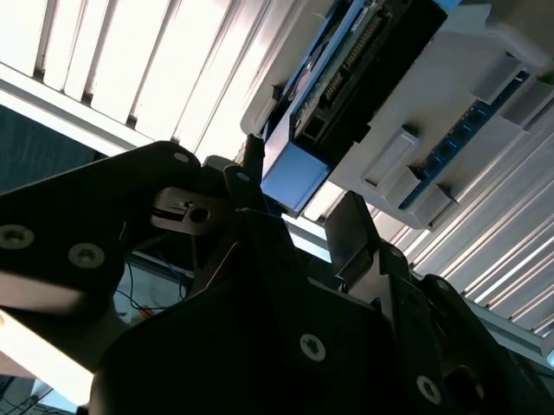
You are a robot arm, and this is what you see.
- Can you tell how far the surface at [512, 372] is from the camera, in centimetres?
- 8.8 centimetres
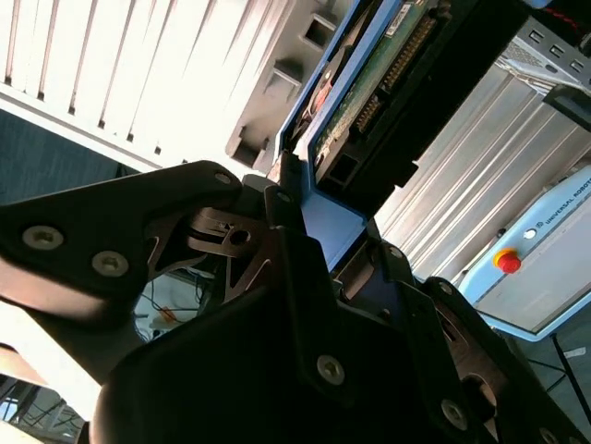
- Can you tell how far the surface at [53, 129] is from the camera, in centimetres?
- 49.3 centimetres
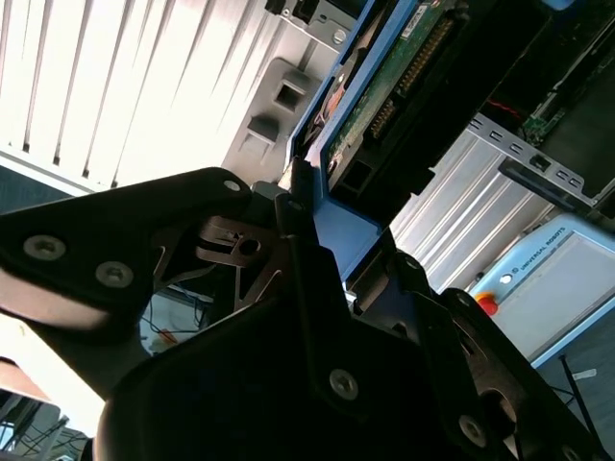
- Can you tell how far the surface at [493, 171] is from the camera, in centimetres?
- 51.2 centimetres
